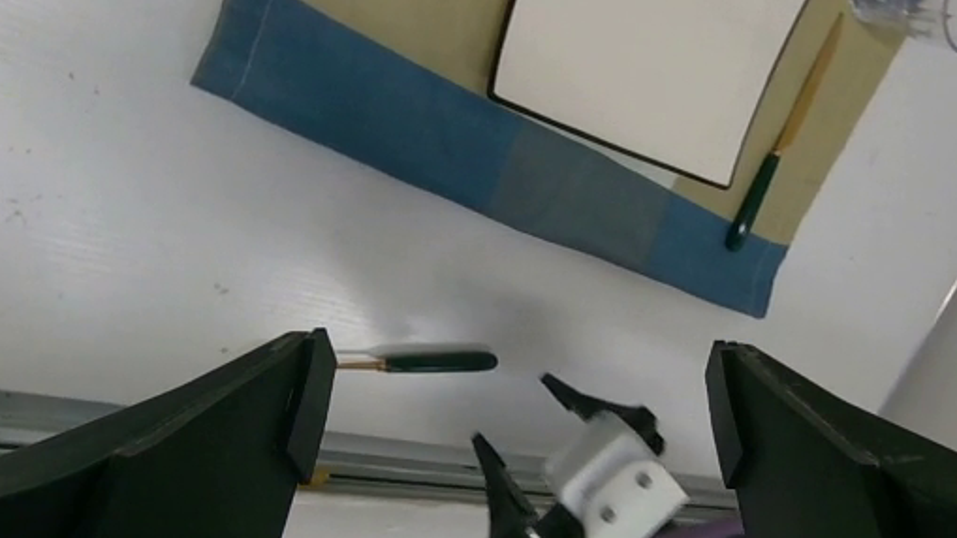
I need to line up with the placemat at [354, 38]. How far sideways?
=> Left by 98 millimeters.
depth from camera for the placemat
=> Approximately 393 millimeters.
